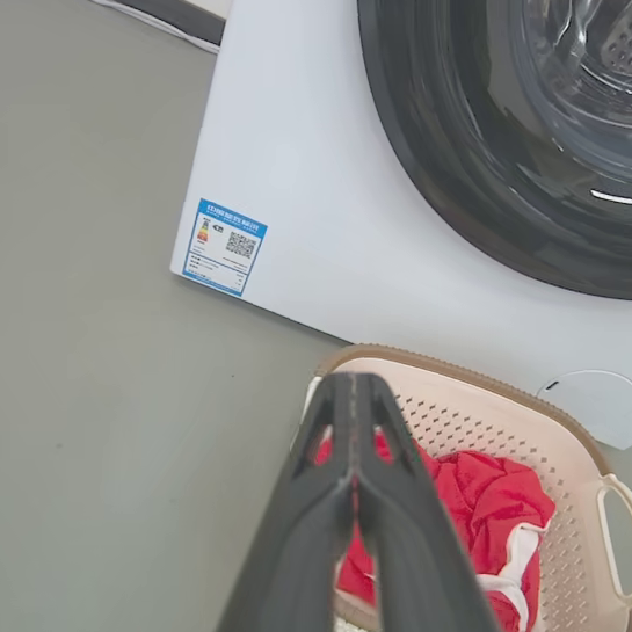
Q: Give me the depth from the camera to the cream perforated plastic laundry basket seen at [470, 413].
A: Roughly 59.1cm.
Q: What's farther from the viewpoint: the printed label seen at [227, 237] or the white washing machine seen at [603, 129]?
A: The printed label.
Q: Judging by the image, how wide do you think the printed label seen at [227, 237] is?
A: Somewhere near 7.1cm.
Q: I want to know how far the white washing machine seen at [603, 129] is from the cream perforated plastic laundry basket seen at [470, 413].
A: It's about 29.1cm.
